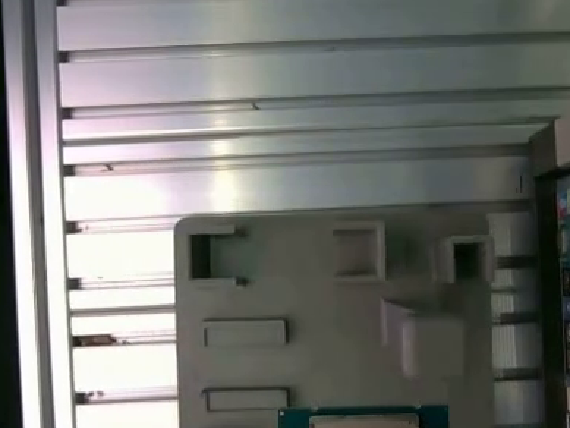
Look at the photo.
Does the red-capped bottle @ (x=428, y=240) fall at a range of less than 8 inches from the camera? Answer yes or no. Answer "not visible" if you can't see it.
not visible

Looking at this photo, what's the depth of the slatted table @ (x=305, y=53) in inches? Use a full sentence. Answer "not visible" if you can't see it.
The camera sees the slatted table @ (x=305, y=53) at a depth of 16.4 inches.

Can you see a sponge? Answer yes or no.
no

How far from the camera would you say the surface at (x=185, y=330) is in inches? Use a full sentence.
The range from the camera to the surface at (x=185, y=330) is 15.6 inches.

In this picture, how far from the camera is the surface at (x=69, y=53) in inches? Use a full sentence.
Seen from the camera, the surface at (x=69, y=53) lies at a depth of 16.9 inches.

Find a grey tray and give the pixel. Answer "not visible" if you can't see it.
(x=333, y=331)

